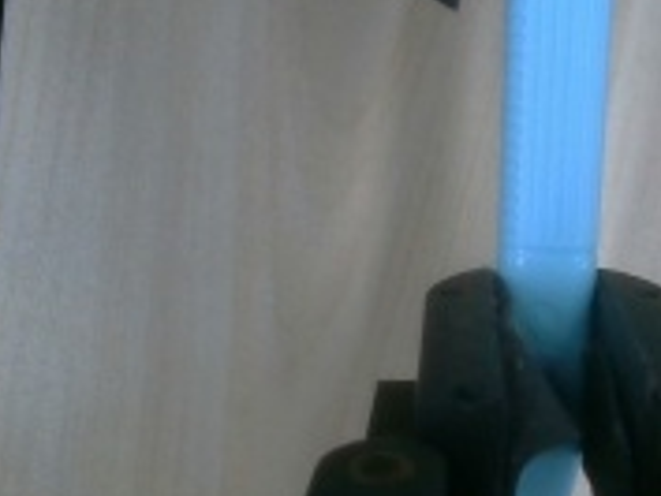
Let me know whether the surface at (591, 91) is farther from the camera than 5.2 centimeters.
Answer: yes
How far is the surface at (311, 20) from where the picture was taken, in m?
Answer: about 0.150 meters
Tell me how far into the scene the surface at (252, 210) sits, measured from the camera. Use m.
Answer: about 0.160 meters
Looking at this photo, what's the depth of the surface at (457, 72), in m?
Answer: about 0.148 meters
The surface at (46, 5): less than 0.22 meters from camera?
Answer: yes
